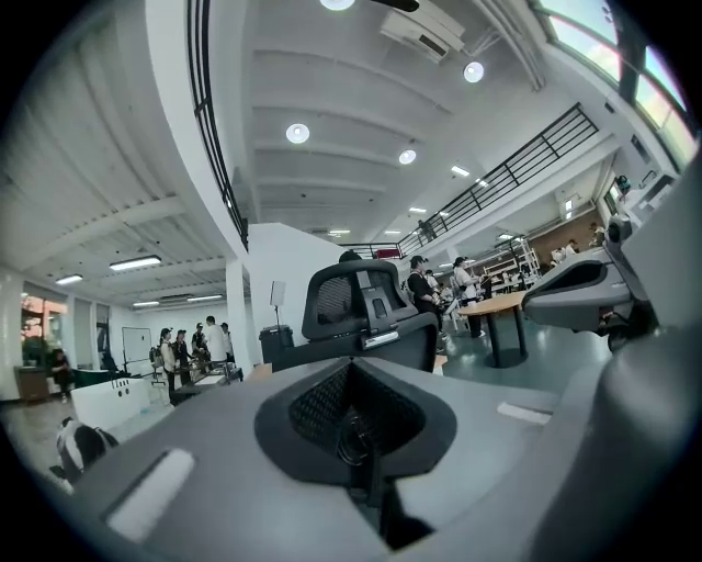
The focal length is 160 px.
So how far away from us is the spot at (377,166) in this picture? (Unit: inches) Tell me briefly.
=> The spot at (377,166) is at a depth of 218.9 in.
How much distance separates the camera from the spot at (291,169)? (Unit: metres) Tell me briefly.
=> The spot at (291,169) appears at a camera distance of 4.852 m.
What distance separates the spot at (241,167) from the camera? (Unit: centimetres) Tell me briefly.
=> Along the camera's viewing axis, the spot at (241,167) is 315.8 cm out.
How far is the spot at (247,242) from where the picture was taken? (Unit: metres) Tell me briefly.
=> Measured from the camera, the spot at (247,242) is 3.658 m away.
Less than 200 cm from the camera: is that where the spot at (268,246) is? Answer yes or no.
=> no
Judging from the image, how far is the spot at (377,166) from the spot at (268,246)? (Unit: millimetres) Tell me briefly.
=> A string stretched from the spot at (377,166) to the spot at (268,246) would measure 4952 mm.
